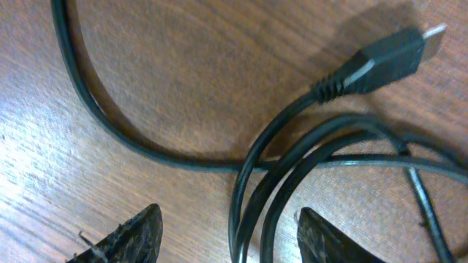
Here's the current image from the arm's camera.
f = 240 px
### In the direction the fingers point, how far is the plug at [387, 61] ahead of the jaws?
The plug at [387, 61]: 0.028 m.

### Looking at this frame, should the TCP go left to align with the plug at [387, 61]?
no

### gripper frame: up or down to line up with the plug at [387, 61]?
Move the gripper up.

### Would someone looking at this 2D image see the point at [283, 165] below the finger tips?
No.

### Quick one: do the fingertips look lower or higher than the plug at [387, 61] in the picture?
The fingertips are lower in the picture.

